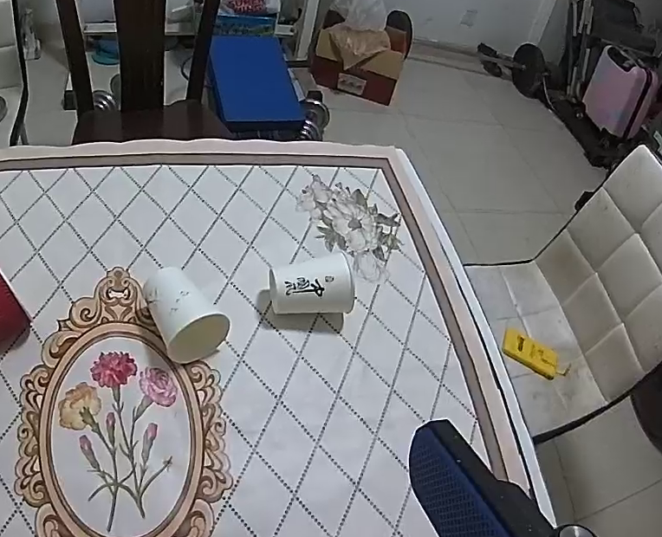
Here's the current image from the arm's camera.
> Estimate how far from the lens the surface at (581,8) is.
2.55 metres
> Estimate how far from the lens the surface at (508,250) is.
1.95 metres
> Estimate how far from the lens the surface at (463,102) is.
2.58 metres
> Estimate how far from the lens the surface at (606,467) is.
1.41 metres
